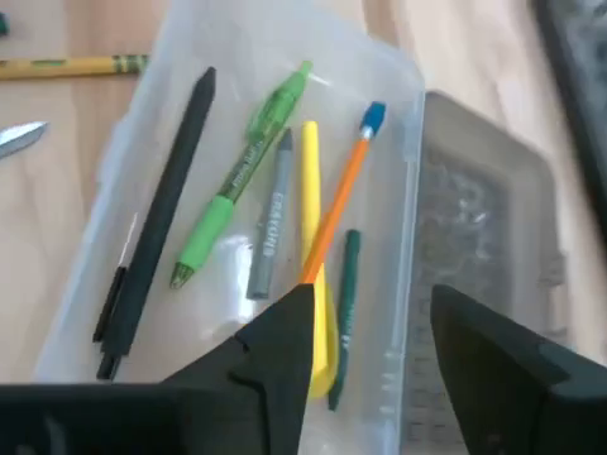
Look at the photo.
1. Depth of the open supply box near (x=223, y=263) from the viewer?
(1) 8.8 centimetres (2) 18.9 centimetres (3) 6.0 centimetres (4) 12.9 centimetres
(2)
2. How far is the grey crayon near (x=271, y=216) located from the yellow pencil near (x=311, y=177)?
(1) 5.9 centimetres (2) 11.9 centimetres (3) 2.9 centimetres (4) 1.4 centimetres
(3)
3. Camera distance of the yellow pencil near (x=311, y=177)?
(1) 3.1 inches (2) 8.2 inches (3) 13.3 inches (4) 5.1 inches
(2)
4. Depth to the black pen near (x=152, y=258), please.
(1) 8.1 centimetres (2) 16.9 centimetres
(2)
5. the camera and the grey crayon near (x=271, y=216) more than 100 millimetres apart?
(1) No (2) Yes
(2)
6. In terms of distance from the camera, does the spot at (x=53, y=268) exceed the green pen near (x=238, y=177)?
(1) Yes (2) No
(2)
